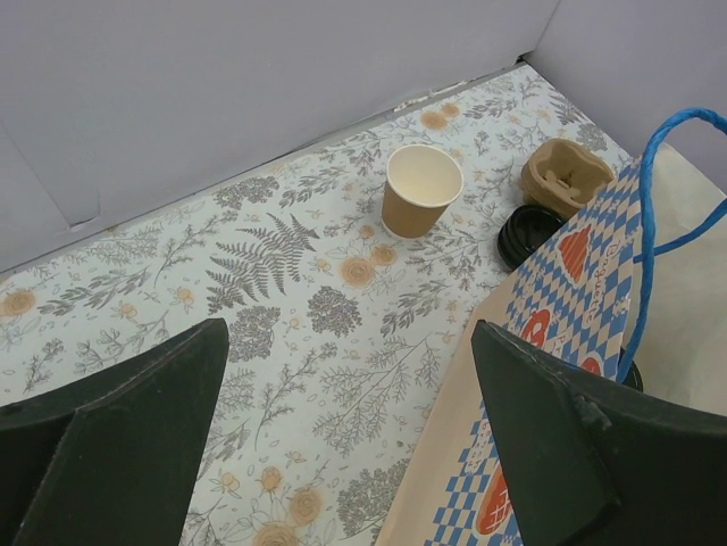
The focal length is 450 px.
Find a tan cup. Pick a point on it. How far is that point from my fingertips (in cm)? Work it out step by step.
Where the fingertips would meet: pixel (350, 331), depth ≈ 14.9 cm
Tan cup: pixel (425, 179), depth ≈ 53.4 cm
Forward = object depth − fingertip depth = 53.4 − 14.9 = 38.5 cm
Right of the fingertips ≈ 8.6 cm
Down from the fingertips ≈ -13.5 cm
Distance = √(forward² + right² + down²) = √(38.5² + 8.6² + (-13.5)²) = 41.7 cm
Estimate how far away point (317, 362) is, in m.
0.466
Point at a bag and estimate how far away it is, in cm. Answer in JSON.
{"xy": [566, 300], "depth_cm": 30.3}
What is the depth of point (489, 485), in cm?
27.8
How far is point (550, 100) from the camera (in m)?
0.736
